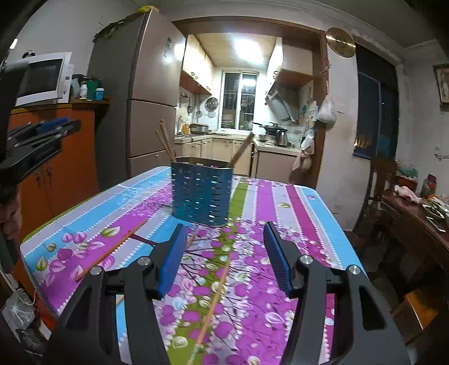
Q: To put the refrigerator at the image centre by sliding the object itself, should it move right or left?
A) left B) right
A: B)
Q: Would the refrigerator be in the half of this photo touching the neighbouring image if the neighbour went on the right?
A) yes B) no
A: B)
